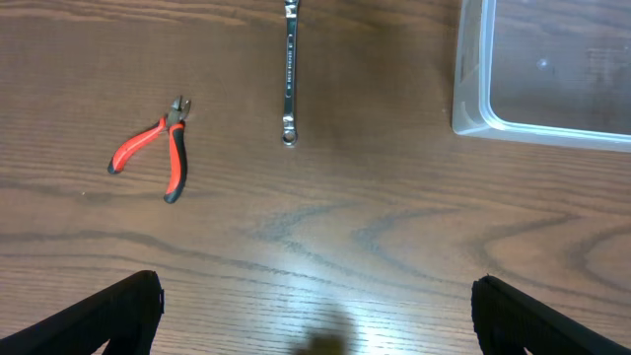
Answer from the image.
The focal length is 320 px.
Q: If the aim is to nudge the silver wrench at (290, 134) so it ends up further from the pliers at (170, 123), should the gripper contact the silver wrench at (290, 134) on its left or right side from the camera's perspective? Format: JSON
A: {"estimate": "left"}
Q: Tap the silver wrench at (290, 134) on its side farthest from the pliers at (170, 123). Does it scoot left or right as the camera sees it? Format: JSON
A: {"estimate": "left"}
